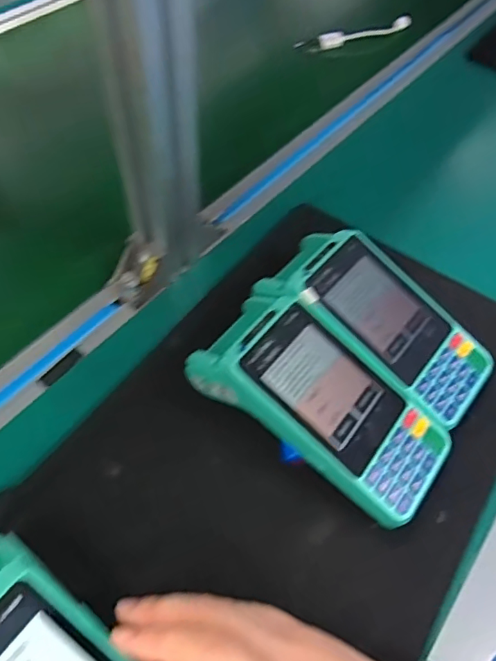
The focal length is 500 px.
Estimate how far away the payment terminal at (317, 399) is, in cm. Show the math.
Edge pixels: (193, 352), (415, 515)
True size: about 18.2 cm
Size in the image = sqrt((415 - 193)^2 + (515 - 352)^2) = 275 px
Distance = focal length * true size / size in the image = 500 * 18.2 / 275 = 33.1 cm
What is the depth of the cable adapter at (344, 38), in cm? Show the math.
Edge pixels: (293, 48), (411, 18)
True size: about 16.8 cm
Size in the image = sqrt((411 - 293)^2 + (48 - 18)^2) = 122 px
Distance = focal length * true size / size in the image = 500 * 16.8 / 122 = 68.9 cm
